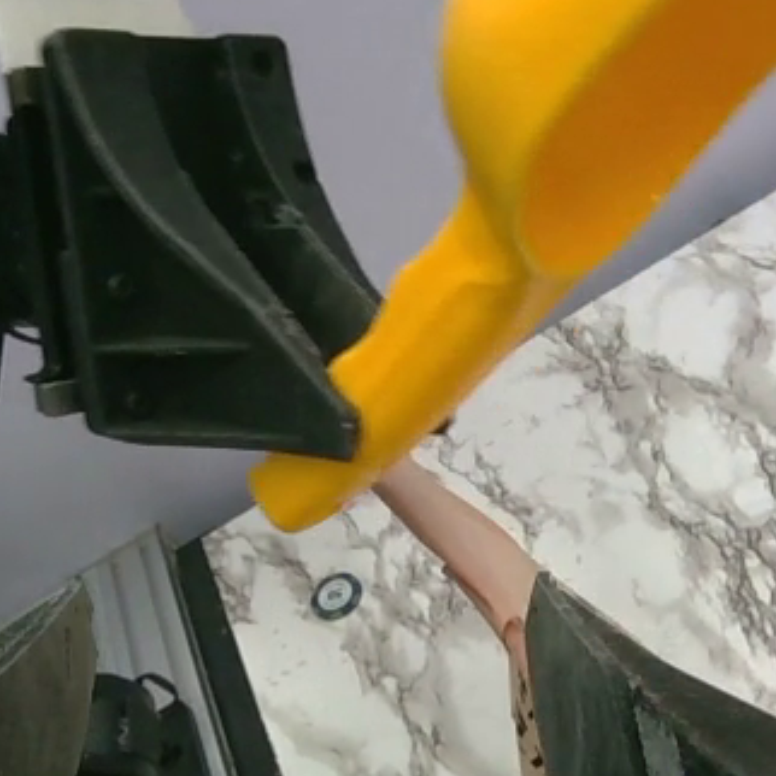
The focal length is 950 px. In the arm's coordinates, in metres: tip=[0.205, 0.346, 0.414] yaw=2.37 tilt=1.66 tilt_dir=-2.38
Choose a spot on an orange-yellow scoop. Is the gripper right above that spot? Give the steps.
Orange-yellow scoop: pixel (613, 30)
Going straight down, the gripper lands: below the image
Gap right in the image ≈ 0.068 m
Gap up in the image ≈ 0.045 m
Image right, in the arm's axes = (cos(yaw), sin(yaw)) = (cos(2.37), sin(2.37)) = (-0.717, 0.697)
Image up, in the arm's axes = (-sin(yaw), cos(yaw)) = (-0.697, -0.717)
Move = gap right · image right + gap up · image up = 0.068 · (-0.717, 0.697) + 0.045 · (-0.697, -0.717) = (-0.080, 0.015) m
Target = tip + move = (0.205, 0.346) + (-0.080, 0.015) = (0.125, 0.361) m
Length of the move = √((-0.080)² + 0.015²) = 0.081 m
Lined up (within 0.02 m)? 0.081 ≥ 0.02, so no
